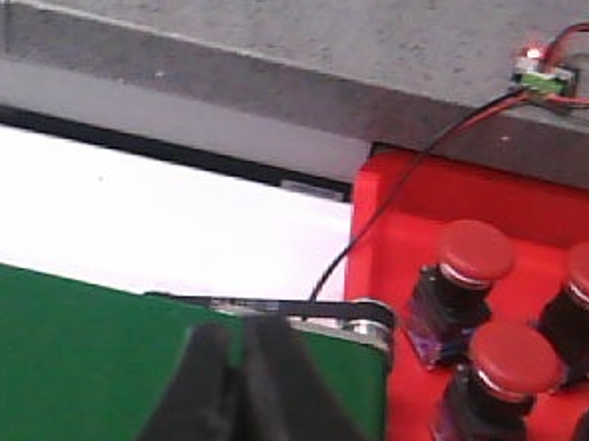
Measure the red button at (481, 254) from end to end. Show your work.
Real span ≈ 3.5 cm
Opposite edges: (440, 254), (514, 254)
Span in pixels = 514 - 440 = 74 px
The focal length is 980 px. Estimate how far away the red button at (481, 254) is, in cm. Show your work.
Depth = focal length × real span / span in pixels = 980 × 3.5 / 74 = 46.4 cm
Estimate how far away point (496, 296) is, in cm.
54.7
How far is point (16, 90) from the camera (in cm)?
59.1
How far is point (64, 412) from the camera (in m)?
0.38
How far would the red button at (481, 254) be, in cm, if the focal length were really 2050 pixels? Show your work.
Depth = focal length × real span / span in pixels = 2050 × 3.5 / 74 = 97.0 cm
